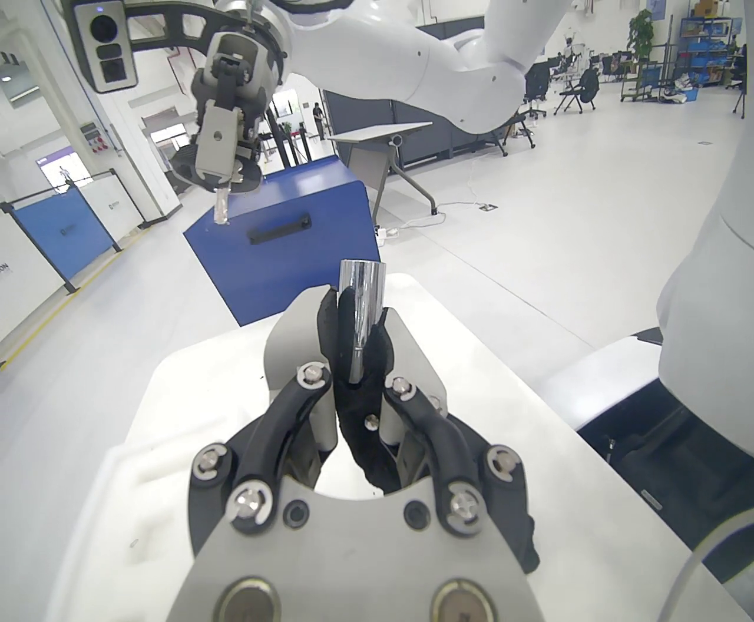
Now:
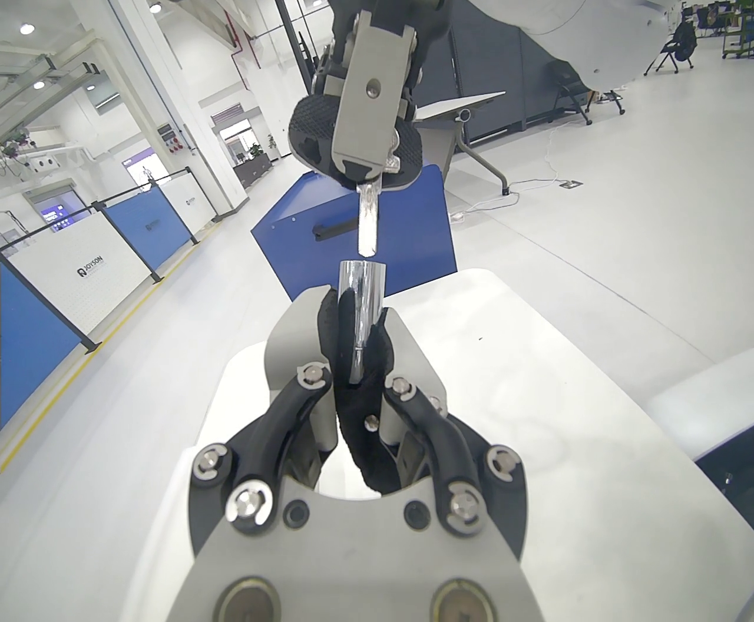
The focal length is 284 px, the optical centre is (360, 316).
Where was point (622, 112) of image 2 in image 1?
[533, 146]
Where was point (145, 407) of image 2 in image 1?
[58, 431]
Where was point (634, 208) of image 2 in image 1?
[537, 229]
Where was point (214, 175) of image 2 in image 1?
[142, 179]
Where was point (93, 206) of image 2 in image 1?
[1, 207]
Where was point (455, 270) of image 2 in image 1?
hidden
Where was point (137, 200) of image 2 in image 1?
[51, 202]
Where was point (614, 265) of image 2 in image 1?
[521, 276]
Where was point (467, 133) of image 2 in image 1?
[401, 157]
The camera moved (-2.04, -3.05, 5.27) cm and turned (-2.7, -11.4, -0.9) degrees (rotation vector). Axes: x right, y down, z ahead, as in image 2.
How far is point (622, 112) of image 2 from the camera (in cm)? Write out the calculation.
Same point in image 1: (533, 146)
Lens distortion: too large to triangulate
Depth ≈ 292.8 cm
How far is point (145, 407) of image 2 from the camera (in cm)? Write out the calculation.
Same point in image 1: (58, 431)
Lens distortion: too large to triangulate
Depth ≈ 164.2 cm
